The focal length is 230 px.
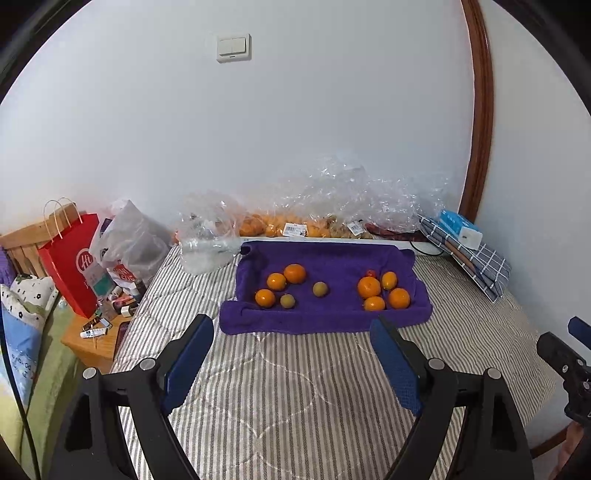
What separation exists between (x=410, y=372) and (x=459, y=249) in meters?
0.528

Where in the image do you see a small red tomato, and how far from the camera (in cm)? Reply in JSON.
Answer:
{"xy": [371, 273], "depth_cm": 43.6}

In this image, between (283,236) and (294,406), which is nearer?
(294,406)

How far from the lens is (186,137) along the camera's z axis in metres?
0.511

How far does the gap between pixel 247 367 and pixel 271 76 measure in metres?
0.637

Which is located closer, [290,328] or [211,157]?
[290,328]

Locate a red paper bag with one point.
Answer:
(74, 262)

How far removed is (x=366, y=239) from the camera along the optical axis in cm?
55.7

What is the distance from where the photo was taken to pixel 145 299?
1.275 feet

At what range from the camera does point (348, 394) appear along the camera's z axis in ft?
0.839

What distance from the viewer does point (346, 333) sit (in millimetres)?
345

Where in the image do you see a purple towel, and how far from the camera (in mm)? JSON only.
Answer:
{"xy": [332, 258], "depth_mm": 502}

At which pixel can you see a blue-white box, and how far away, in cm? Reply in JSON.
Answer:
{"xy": [460, 229], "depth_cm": 49.1}

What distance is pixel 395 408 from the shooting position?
228 mm

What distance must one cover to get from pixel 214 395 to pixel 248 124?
1.944 ft

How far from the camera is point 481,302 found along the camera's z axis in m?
0.380

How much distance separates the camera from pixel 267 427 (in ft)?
0.710

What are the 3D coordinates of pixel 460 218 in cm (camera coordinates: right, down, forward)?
(50.4, -11.5, 54.0)

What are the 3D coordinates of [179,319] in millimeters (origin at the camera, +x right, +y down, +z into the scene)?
(-199, 112, 355)

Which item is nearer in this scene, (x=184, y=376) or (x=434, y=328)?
(x=184, y=376)

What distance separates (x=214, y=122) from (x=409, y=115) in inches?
21.79
